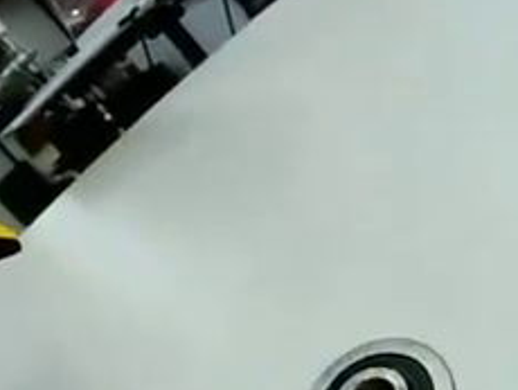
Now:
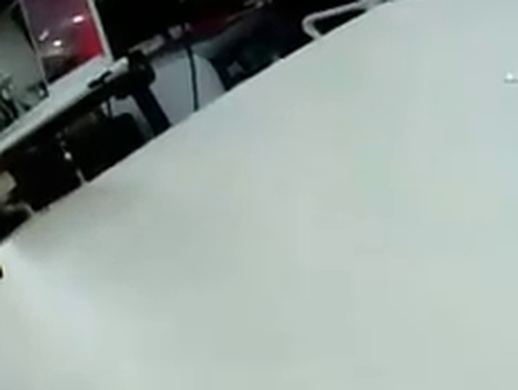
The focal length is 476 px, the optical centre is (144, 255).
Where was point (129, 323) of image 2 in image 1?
[208, 241]
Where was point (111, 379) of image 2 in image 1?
[199, 302]
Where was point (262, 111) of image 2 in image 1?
[301, 21]
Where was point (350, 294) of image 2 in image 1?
[448, 166]
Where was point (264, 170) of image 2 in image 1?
[319, 70]
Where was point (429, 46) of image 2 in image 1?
out of view
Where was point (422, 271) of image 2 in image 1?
out of view
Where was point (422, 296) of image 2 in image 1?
out of view
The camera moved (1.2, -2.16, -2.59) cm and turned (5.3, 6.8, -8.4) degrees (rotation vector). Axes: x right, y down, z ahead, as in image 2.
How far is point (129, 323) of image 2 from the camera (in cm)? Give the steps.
Same point in image 1: (208, 241)
Lens distortion: small
Without the rotation = (208, 241) rotated by (-5.3, -6.8, 8.4) degrees = (149, 290)
Parallax in y = 290 - 323 = -33 px
Pixels from centre = 290 - 255 = 35 px
Depth = (focal length · move down - pixels from centre · move ahead) / parallax = (476 · (-2.16) - 35 · (-2.59)) / (-33) = (-1028.16 - (-90.65)) / (-33) = -937.51 / (-33) = 28.4 cm
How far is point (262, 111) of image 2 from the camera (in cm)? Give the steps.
Same point in image 1: (301, 21)
Lens distortion: too large to triangulate
Estimated depth ≈ 52.9 cm
